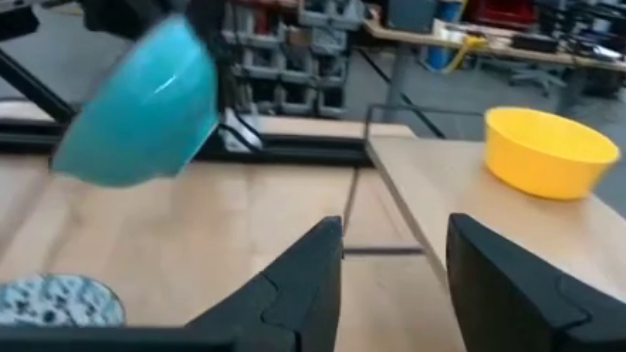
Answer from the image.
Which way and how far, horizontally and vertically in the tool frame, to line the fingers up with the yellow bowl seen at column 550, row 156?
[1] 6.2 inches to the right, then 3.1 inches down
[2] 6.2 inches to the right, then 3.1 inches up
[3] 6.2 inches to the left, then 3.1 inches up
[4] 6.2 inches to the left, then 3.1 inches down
[1]
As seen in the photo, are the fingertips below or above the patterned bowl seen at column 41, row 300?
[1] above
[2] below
[1]
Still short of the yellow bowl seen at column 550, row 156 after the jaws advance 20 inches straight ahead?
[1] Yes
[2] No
[2]
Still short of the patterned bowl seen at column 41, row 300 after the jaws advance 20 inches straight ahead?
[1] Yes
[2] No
[2]
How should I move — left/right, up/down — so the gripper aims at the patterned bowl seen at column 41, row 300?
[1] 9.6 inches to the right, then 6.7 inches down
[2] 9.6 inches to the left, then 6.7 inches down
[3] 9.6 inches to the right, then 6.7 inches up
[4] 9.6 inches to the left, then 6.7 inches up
[2]
